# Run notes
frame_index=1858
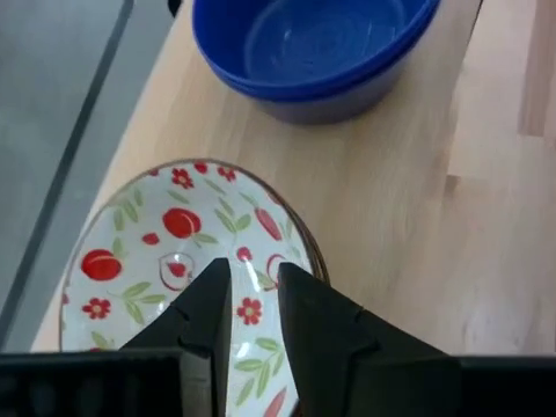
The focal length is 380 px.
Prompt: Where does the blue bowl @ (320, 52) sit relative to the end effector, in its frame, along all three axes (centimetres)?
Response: Right by 5 centimetres, up by 7 centimetres, forward by 14 centimetres

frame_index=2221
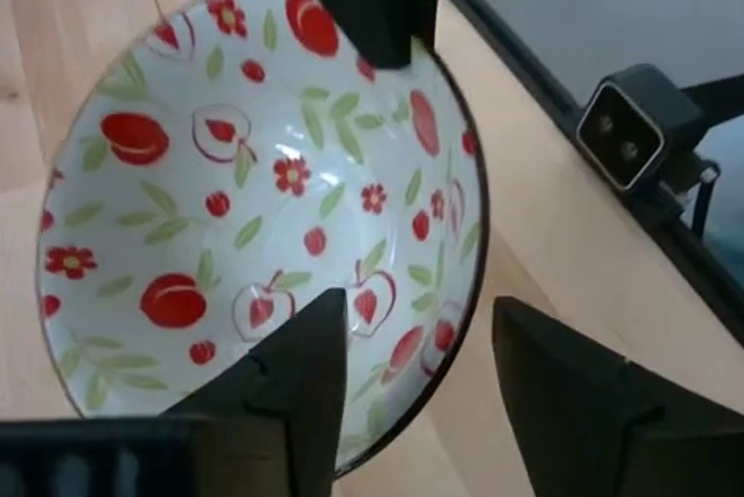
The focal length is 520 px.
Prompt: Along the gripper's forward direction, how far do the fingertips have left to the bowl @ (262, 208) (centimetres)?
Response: Approx. 5 centimetres

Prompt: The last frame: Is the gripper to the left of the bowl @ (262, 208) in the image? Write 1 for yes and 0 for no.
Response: 0

